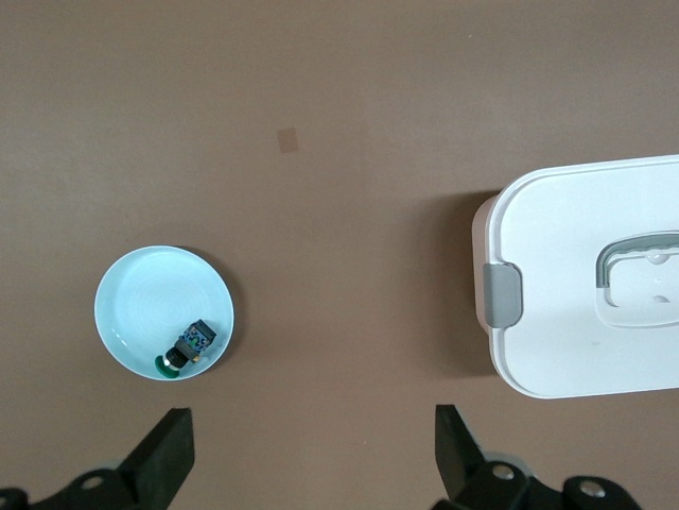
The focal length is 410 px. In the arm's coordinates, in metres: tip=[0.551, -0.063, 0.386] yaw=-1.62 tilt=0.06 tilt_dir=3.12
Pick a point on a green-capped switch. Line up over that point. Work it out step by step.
Green-capped switch: at (189, 344)
Going straight down, the gripper lands at: (334, 261)
Offset right in the picture ≈ -0.192 m
Offset up in the picture ≈ -0.103 m
Picture right, in the arm's axes = (cos(yaw), sin(yaw)) = (cos(-1.62), sin(-1.62)) = (-0.049, -0.999)
Picture up, in the arm's axes = (-sin(yaw), cos(yaw)) = (0.999, -0.049)
Move = offset right · picture right + offset up · picture up = -0.192 · (-0.049, -0.999) + (-0.103) · (0.999, -0.049) = (-0.093, 0.197) m
Target = tip + move = (0.551, -0.063) + (-0.093, 0.197) = (0.458, 0.134) m
Distance to move = √((-0.093)² + 0.197²) = 0.218 m
Already lined up (within 0.02 m)? 0.218 ≥ 0.02, so no
